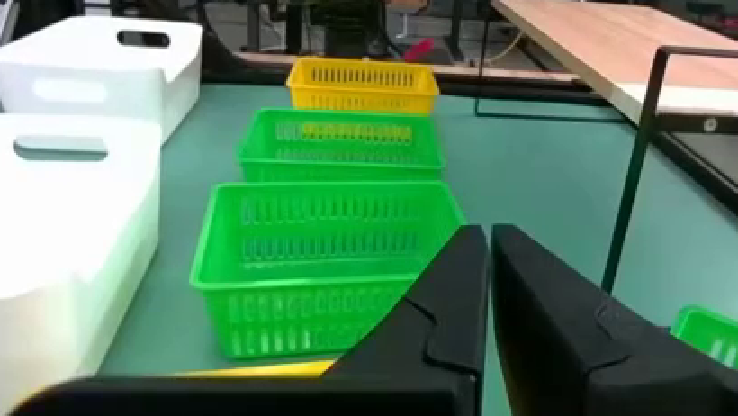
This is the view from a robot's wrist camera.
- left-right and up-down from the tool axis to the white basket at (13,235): Left 28.6 cm and down 12.1 cm
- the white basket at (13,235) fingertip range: 39.0 cm
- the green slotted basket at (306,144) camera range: 51.5 cm
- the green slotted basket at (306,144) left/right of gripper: Left
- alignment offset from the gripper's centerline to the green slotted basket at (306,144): Left 13.1 cm and down 11.4 cm
